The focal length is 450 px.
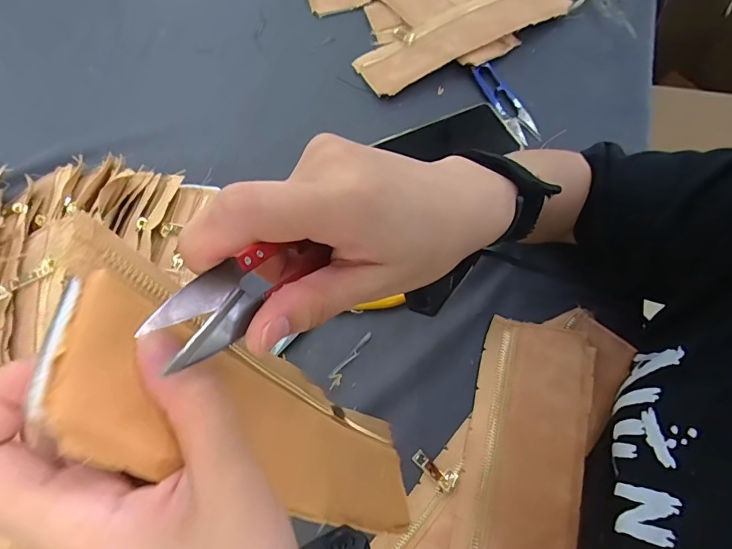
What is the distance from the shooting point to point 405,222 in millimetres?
163

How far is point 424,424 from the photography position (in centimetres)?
35.1

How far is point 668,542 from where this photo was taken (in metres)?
0.231

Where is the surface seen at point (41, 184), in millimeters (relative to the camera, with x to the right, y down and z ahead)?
(-335, -93, 462)

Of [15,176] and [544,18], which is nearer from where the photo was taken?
[15,176]

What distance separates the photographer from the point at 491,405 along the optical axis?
1.134 feet

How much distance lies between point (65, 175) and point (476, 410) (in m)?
0.463

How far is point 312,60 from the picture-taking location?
544mm

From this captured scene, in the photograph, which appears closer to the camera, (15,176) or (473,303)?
(473,303)

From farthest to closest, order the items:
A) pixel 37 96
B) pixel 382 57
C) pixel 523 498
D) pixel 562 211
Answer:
pixel 37 96 → pixel 382 57 → pixel 562 211 → pixel 523 498

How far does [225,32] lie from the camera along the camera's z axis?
560 mm

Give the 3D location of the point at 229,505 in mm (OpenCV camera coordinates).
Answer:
(-41, 69, 133)

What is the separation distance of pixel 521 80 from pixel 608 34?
0.128 metres

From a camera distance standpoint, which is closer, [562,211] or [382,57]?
[562,211]

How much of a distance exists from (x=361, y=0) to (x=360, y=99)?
0.510 feet

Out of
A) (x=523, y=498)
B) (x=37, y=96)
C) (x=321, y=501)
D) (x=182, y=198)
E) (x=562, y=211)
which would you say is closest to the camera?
(x=321, y=501)

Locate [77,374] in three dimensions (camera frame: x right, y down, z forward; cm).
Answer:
(-7.5, 2.6, 11.7)

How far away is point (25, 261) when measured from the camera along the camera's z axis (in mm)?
367

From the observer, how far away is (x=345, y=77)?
0.528m

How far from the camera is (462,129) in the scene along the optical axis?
46.4 cm

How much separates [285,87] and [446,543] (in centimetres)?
50.3

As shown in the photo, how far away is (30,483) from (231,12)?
594 millimetres

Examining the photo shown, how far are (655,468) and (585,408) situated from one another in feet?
0.230
